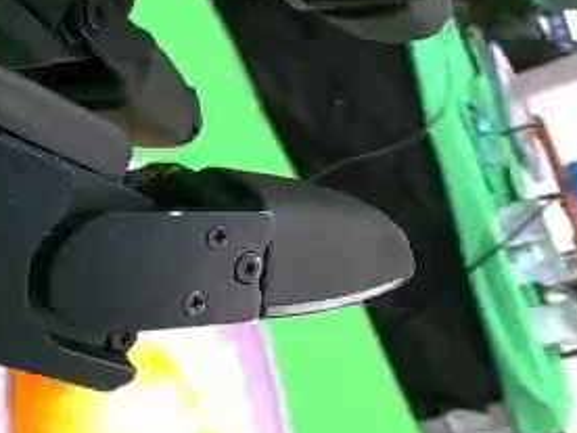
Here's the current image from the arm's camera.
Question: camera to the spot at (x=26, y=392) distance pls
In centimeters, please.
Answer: 23.3

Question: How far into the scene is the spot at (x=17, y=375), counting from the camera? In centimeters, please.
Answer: 23.5

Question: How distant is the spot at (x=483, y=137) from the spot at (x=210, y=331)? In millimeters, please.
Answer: 783

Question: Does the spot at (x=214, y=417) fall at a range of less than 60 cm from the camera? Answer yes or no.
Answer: Yes.

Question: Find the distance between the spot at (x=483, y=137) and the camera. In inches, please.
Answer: 42.9

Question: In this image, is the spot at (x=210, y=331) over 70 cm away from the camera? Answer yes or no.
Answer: No.

